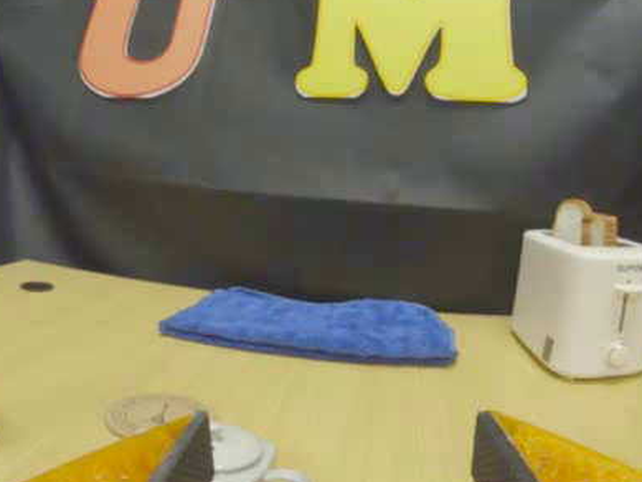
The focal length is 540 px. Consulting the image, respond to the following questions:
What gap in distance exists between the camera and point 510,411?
46.2 centimetres

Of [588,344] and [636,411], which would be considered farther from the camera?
[588,344]

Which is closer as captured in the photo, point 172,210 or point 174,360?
point 174,360

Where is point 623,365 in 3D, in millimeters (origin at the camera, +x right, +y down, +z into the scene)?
(327, 165, 496)

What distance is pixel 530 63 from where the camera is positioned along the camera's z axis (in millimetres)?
675

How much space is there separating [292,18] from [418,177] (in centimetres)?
36.9

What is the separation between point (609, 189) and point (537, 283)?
0.204 metres

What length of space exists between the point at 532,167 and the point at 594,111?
13.1 centimetres

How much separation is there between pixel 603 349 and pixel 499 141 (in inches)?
14.50

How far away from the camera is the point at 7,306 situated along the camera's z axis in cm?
65.9

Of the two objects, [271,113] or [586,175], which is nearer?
[586,175]

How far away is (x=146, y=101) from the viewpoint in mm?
881

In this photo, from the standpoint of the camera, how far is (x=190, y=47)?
85.7 cm

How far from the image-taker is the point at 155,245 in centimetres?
90.3

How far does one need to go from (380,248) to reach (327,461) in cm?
45.8

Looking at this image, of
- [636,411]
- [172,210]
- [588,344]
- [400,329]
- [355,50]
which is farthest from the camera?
[172,210]

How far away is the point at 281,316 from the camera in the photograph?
67.6 centimetres

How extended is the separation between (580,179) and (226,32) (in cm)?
64.2

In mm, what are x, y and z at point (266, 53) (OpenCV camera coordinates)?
(-94, -349, 815)

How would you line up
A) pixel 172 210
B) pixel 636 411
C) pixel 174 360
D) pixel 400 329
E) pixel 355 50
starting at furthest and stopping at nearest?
1. pixel 172 210
2. pixel 355 50
3. pixel 400 329
4. pixel 174 360
5. pixel 636 411

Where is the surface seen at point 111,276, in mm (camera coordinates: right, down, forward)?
(-375, 79, 889)

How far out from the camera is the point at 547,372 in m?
0.555

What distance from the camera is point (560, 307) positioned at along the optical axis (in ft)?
1.741
